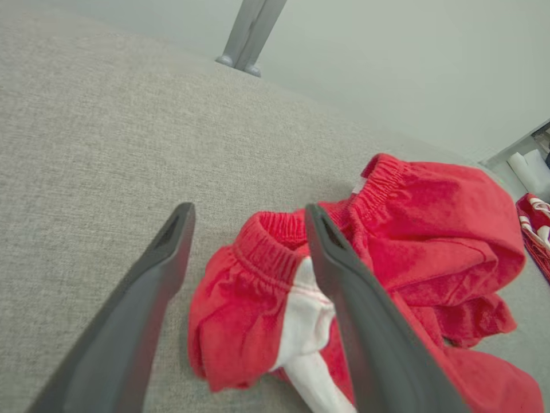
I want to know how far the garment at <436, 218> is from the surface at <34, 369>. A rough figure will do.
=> 0.23 m
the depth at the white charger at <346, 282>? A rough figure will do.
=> not in this picture
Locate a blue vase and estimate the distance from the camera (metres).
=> no blue vase in this image
